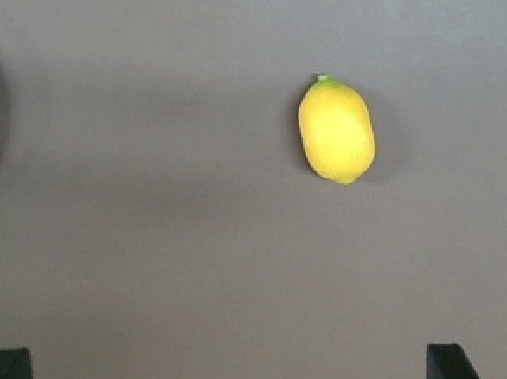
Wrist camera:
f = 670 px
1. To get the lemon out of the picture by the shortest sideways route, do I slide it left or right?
right
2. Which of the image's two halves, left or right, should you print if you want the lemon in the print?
right
